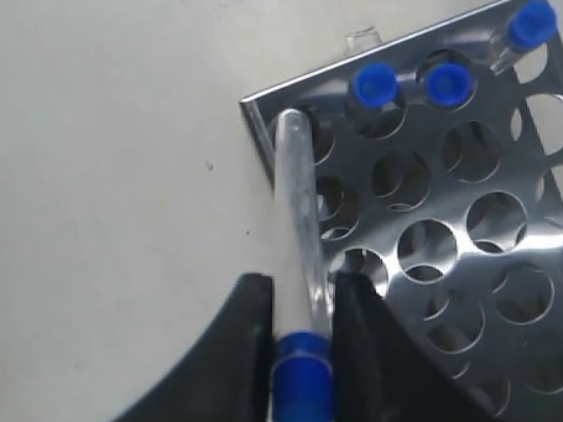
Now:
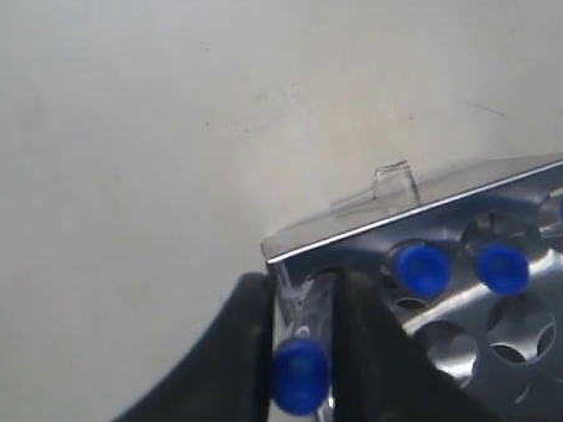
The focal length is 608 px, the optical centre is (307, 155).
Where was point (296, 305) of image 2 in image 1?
[270, 143]
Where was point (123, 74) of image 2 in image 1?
out of view
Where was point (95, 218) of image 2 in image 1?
[83, 94]
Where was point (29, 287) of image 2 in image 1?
[27, 160]
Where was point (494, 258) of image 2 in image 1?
[440, 75]
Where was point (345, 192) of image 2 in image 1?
[318, 60]
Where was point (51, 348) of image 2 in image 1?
[54, 214]
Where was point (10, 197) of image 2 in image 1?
out of view
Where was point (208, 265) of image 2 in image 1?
[193, 133]
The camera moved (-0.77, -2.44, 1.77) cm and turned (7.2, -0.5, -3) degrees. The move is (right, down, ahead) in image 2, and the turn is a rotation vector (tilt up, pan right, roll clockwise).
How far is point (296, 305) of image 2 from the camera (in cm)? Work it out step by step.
In image 1: (270, 143)
Lens distortion: small
Without the rotation = (270, 143) rotated by (-7.2, 0.5, 3) degrees = (274, 218)
Shift in y = 218 - 305 = -87 px
Pixels from centre = 218 - 155 = 63 px
Depth = (focal length * move down - pixels from centre * move ahead) / shift = (608 * (-2.44) - 63 * 1.77) / (-87) = (-1483.52 - 111.51) / (-87) = -1595.03 / (-87) = 18.3 cm
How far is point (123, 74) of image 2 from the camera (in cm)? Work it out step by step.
In image 1: out of view, so can't triangulate
Depth by eye: about 26.5 cm
